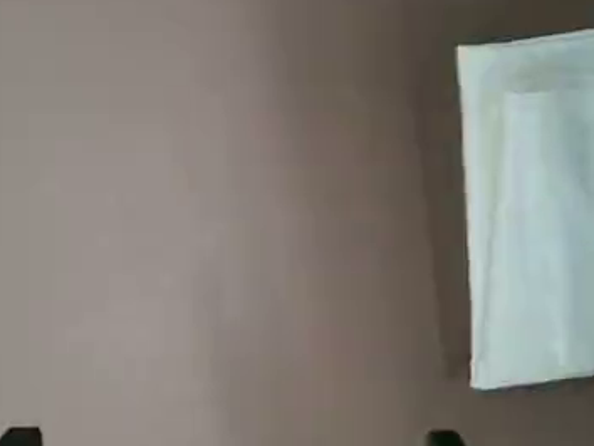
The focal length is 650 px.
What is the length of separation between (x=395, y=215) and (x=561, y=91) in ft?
0.46

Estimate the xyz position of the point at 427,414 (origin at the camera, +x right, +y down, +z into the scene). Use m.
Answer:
(0.101, 0.150, 0.511)

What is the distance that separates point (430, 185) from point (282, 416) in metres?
0.21

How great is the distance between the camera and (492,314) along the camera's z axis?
0.49m

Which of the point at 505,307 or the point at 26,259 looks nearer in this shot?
the point at 26,259

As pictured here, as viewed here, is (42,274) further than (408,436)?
No

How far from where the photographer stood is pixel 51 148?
0.44 metres

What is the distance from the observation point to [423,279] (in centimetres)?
48.1

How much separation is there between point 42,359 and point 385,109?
308 mm

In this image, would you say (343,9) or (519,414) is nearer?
(343,9)

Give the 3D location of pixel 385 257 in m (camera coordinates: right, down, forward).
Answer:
(0.063, 0.025, 0.475)

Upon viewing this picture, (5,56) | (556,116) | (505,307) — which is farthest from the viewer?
(505,307)

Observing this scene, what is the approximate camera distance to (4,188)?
44.1cm

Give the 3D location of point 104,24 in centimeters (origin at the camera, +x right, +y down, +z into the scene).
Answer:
(-12.5, -12.9, 41.9)

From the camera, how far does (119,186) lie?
17.61 inches

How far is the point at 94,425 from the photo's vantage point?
492 millimetres

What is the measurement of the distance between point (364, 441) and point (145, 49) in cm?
33.7

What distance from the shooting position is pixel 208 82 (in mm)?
434

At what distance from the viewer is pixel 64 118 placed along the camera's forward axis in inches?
17.02

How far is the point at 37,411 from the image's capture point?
0.49 metres

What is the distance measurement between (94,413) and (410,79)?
1.109 ft

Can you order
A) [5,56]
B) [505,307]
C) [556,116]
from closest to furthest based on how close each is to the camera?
[5,56] → [556,116] → [505,307]

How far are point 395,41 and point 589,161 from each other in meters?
0.16
